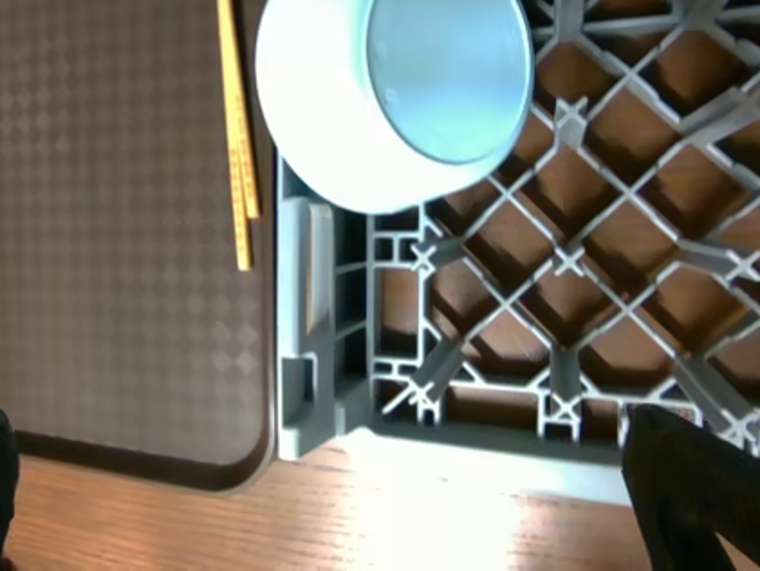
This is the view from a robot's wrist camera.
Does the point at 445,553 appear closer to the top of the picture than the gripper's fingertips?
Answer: no
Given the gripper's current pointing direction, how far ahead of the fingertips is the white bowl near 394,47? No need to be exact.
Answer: 14 centimetres
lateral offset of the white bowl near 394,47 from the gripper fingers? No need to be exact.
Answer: 2 centimetres right
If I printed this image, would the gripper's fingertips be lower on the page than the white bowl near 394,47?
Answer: yes
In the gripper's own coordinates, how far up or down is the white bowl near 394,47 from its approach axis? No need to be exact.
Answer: 5 centimetres up
